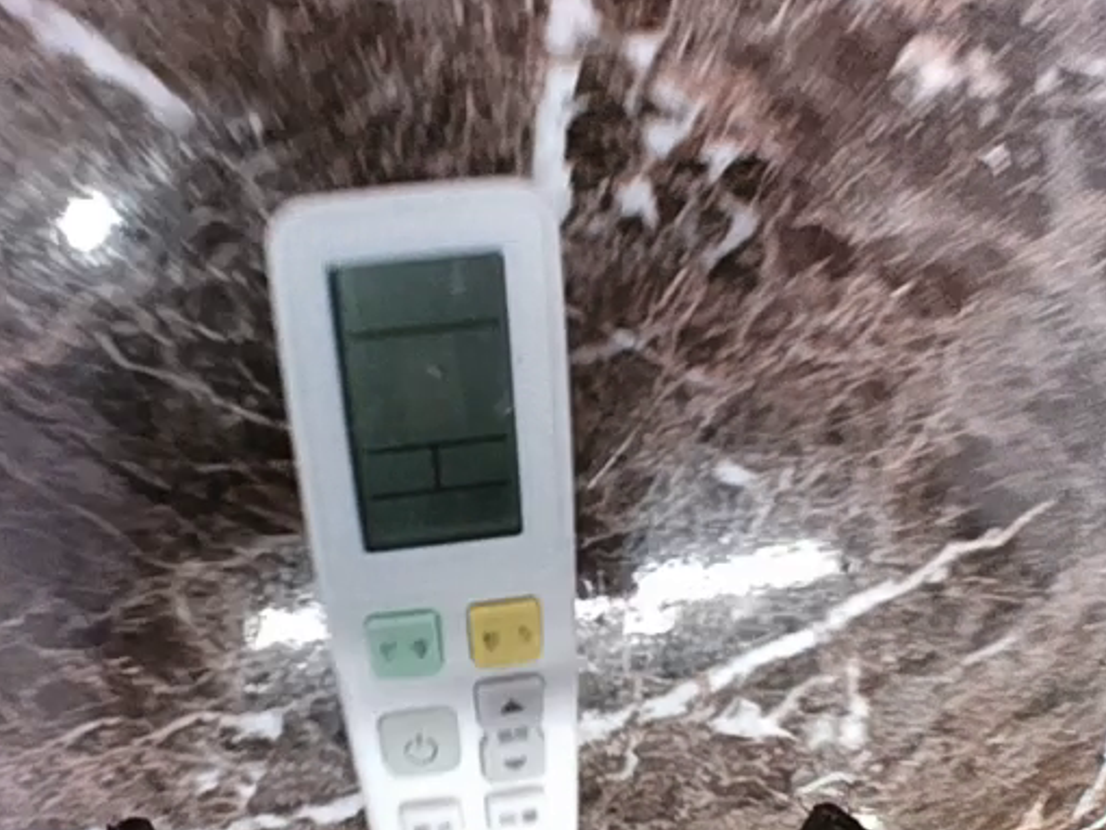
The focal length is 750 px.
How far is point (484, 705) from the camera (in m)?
0.106
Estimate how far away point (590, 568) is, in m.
0.123
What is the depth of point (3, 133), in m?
0.090
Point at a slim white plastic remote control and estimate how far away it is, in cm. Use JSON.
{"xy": [419, 295], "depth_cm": 8.7}
